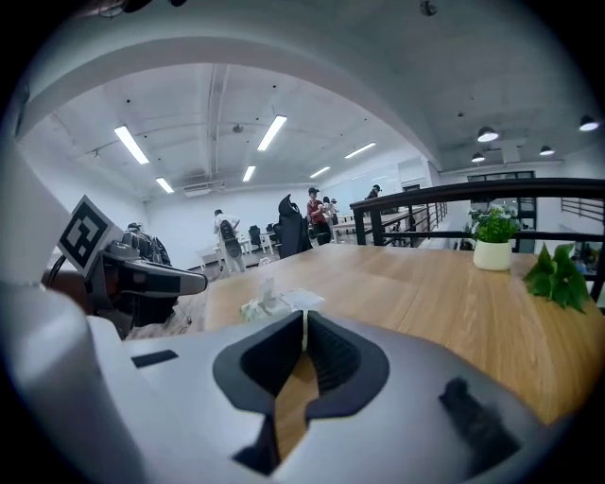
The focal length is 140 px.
Which is more close to camera, the surface at (x=354, y=171) or the surface at (x=289, y=220)? Answer: the surface at (x=289, y=220)
Say whether the surface at (x=198, y=140) is located less than 2 meters from the camera that shot this. Write 1 for yes and 0 for no. Answer: 0
Where in the image can you see any pack? Not visible? Then just say can't see it. Answer: (x=273, y=302)
